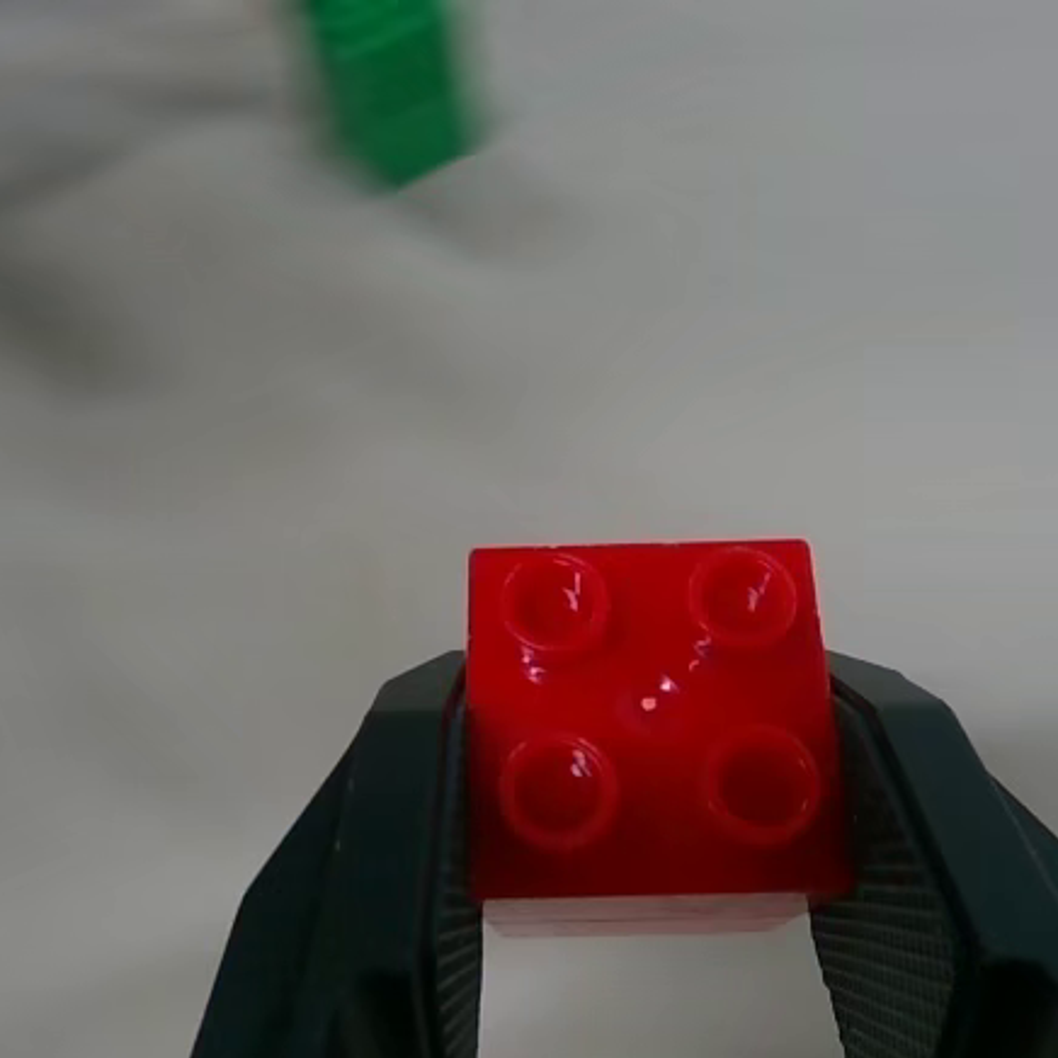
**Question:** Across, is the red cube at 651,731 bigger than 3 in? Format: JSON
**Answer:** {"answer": false}

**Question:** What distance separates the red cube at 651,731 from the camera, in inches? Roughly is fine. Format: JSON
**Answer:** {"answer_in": 3}

